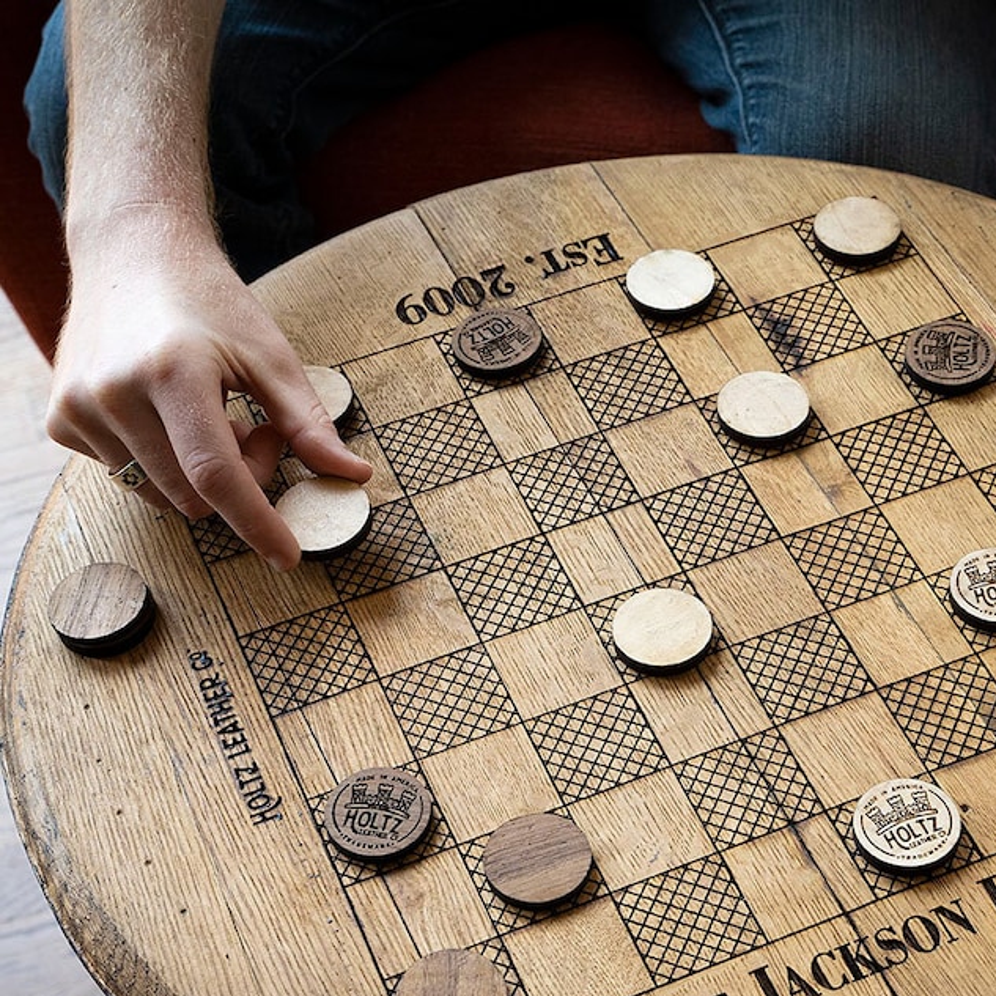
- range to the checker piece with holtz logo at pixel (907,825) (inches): 36
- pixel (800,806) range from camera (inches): 37
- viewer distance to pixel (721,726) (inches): 38
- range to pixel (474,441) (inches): 42
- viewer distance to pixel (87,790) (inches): 37
